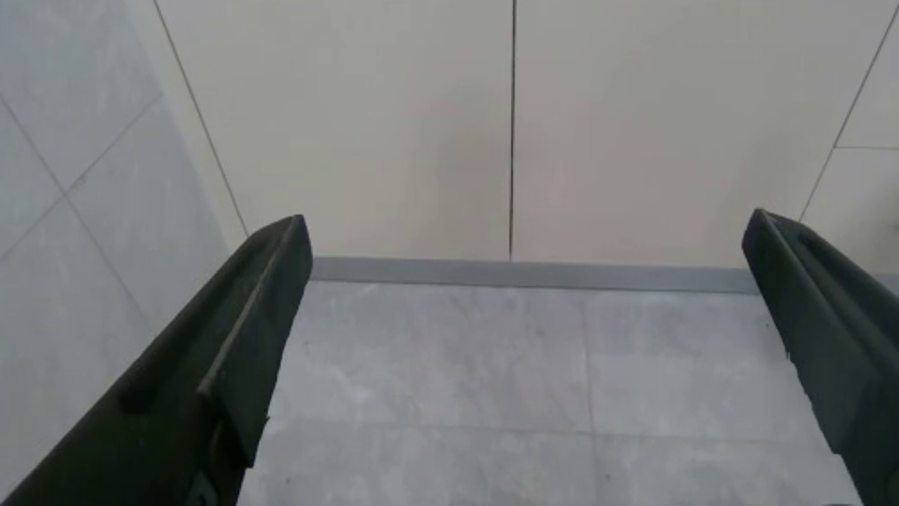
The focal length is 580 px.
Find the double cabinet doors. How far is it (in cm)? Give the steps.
Pixel: (669, 74)
Edge pixels: (197, 98), (853, 98)
Size in pixels = 853 - 197 = 656 px
Actual size ≈ 84.1 cm
Distance = focal length · actual size / size in pixels = 580 · 84.1 / 656 = 74.4 cm
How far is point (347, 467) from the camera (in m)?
0.82
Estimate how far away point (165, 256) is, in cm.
77.6
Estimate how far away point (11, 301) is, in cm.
53.7
